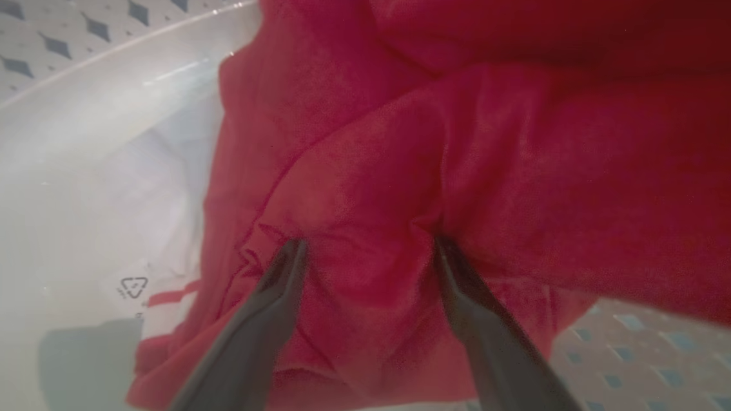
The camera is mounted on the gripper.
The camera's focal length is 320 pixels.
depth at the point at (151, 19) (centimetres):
12.1
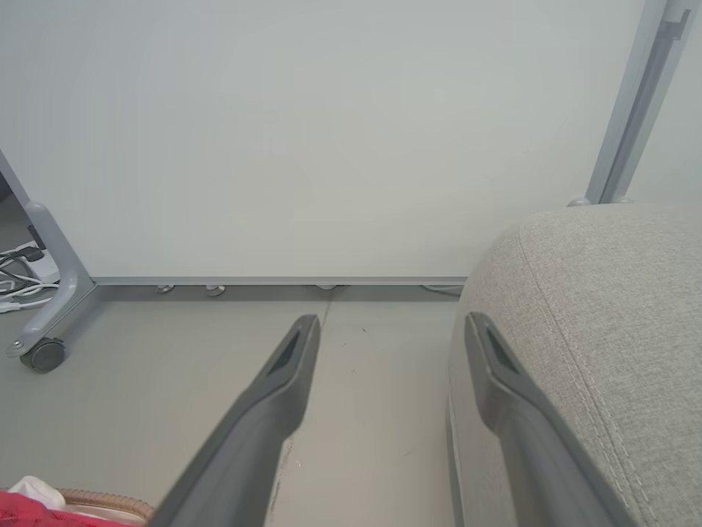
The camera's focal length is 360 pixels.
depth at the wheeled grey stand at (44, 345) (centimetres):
66.2
